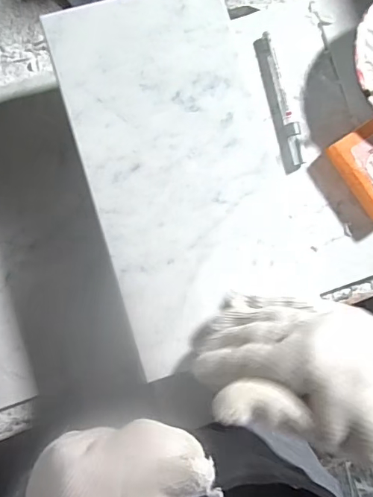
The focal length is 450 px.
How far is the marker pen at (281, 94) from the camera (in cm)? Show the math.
Opposite edges: (266, 31), (301, 166)
Real size parallel to the image plane ~ 14.5 cm
Size in the image = sqrt((301 - 266)**2 + (166 - 31)**2) = 139 px
Distance = focal length * real size / size in the image = 450 * 14.5 / 139 = 46.9 cm
